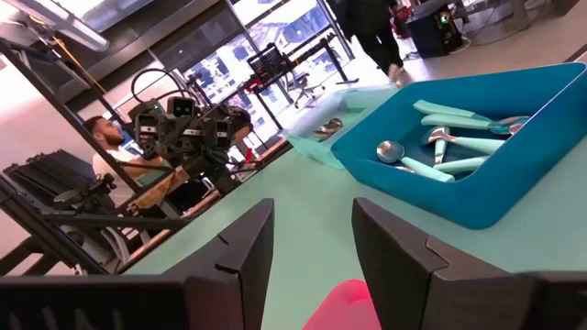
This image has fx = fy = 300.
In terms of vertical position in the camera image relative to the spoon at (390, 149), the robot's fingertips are further down.
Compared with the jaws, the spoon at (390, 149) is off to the right.
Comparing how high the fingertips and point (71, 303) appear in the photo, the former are higher.
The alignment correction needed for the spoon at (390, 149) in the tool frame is 13.8 centimeters right and 7.8 centimeters down.
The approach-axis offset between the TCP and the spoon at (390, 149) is 34.1 centimeters.
